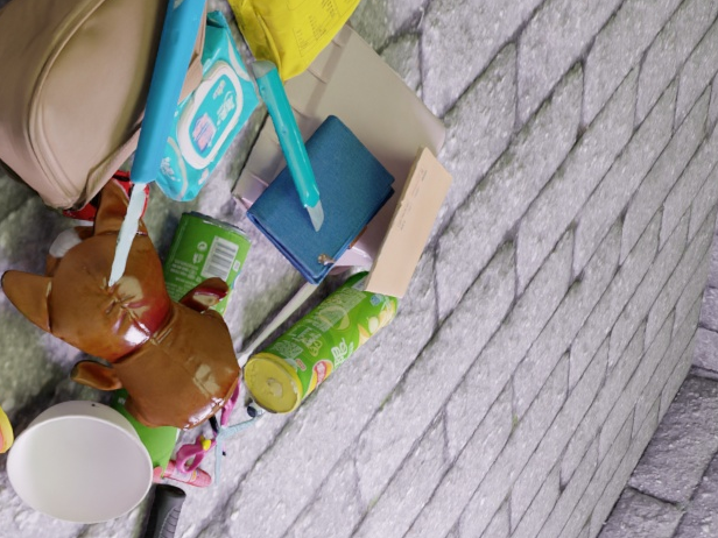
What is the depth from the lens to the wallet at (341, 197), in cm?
103.4
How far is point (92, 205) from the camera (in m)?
0.835
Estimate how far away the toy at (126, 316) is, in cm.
83.9
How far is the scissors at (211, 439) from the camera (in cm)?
109.6
